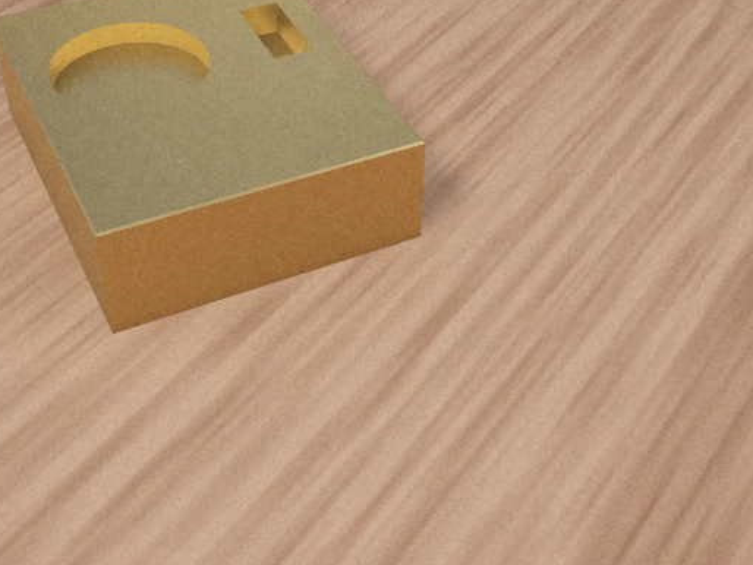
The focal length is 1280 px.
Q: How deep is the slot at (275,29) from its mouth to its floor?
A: 0.8 cm
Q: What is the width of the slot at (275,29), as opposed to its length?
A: 1.0 cm
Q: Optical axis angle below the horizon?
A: 44 deg
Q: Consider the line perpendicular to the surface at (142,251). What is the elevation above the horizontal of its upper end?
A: 0 deg
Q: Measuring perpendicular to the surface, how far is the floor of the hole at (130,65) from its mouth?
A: 0.5 cm
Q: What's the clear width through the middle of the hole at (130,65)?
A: 3.5 cm
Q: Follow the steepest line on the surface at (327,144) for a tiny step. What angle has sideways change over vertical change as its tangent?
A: 90 deg
